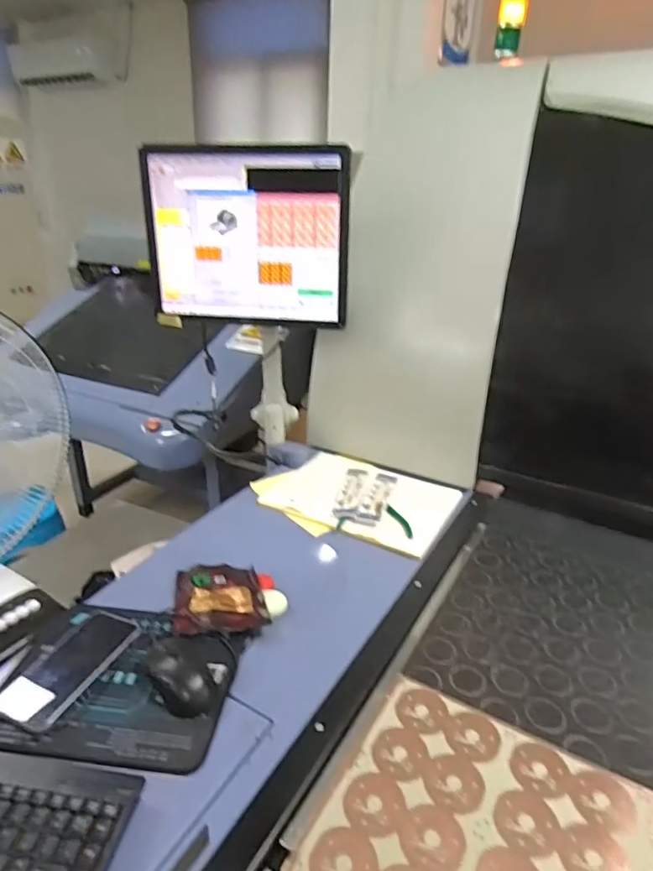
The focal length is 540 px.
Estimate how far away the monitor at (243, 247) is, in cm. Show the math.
Endpoints: (146, 235), (349, 235)
True size: about 37.0 cm
Size in pixels = 349 - 146 = 203 px
Depth = focal length * true size / size in pixels = 540 * 37.0 / 203 = 98.4 cm
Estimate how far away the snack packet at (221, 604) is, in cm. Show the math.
Endpoints: (172, 616), (269, 616)
True size: about 13.6 cm
Size in pixels = 269 - 172 = 97 px
Depth = focal length * true size / size in pixels = 540 * 13.6 / 97 = 75.7 cm
